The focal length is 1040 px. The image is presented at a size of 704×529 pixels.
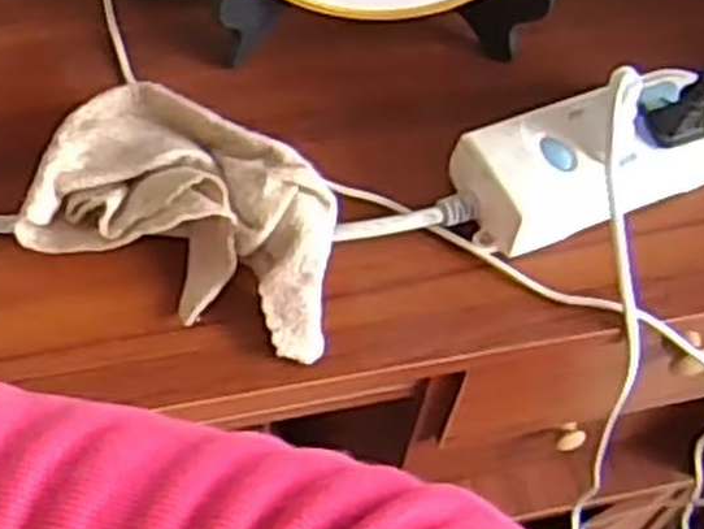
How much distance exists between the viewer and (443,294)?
446 millimetres

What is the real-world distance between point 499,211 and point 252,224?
0.107 meters

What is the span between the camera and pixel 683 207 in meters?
0.485

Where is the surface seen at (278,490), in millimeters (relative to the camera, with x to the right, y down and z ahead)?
(-19, 57, 264)

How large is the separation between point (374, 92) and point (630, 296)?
159mm

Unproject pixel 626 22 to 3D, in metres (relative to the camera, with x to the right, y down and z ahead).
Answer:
(0.148, -0.131, 0.573)

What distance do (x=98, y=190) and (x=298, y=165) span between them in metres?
0.083

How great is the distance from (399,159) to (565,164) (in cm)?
7.5

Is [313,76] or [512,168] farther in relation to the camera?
[313,76]

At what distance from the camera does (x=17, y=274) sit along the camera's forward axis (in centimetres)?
42.0

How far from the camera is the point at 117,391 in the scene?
1.309 ft

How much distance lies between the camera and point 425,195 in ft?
1.535

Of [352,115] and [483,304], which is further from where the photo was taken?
[352,115]

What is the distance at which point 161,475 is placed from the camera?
0.867 ft

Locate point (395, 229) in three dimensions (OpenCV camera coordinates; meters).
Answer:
(0.018, -0.015, 0.444)

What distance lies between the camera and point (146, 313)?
1.368 ft

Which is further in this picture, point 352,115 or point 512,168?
point 352,115

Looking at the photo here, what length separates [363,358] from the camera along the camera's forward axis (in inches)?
16.67

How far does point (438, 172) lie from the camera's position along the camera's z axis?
0.473 metres

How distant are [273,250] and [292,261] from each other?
0.038 ft

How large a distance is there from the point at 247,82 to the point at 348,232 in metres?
0.106
